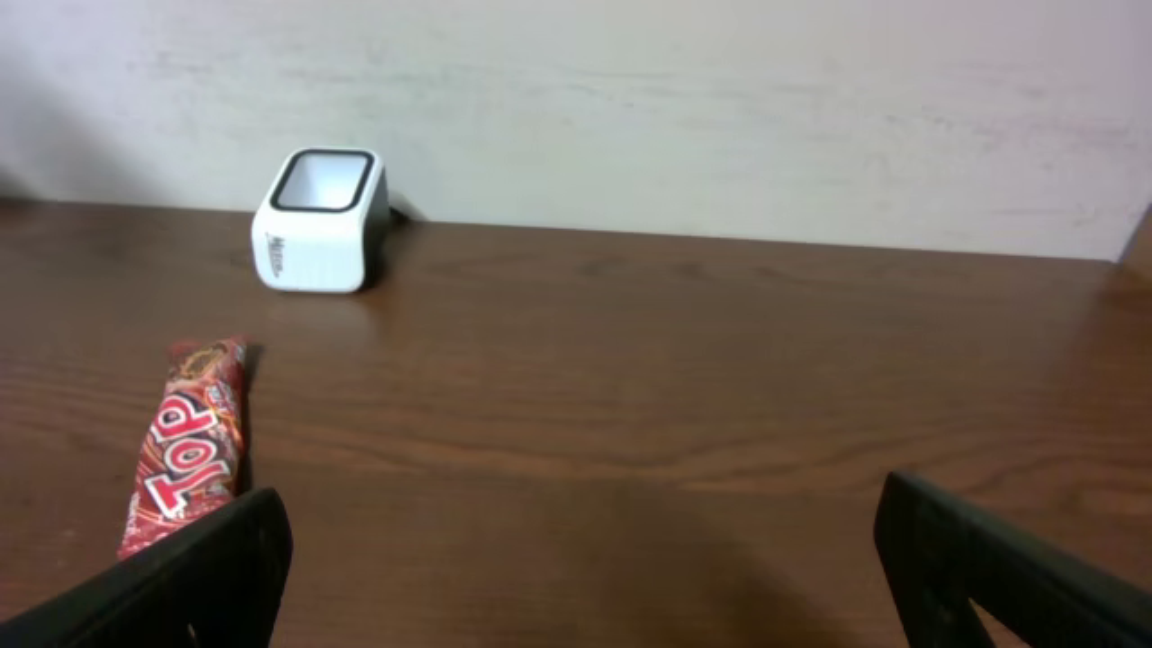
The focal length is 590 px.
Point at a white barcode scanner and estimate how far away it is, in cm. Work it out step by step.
Position in the image: (326, 197)
Endpoints: (255, 217), (368, 221)
Span in pixels = sqrt((368 - 255)**2 + (221 - 217)**2) = 113 px
True span ~ 8.8 cm
Depth = focal length * true span / span in pixels = 590 * 8.8 / 113 = 45.9 cm
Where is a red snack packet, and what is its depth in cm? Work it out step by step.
Position in the image: (193, 441)
Endpoints: (145, 440), (238, 461)
Span in pixels = sqrt((238 - 145)**2 + (461 - 440)**2) = 95 px
True span ~ 5.0 cm
Depth = focal length * true span / span in pixels = 590 * 5.0 / 95 = 31.1 cm
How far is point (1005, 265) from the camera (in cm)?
58.8
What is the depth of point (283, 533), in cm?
9.4
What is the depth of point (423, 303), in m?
0.470
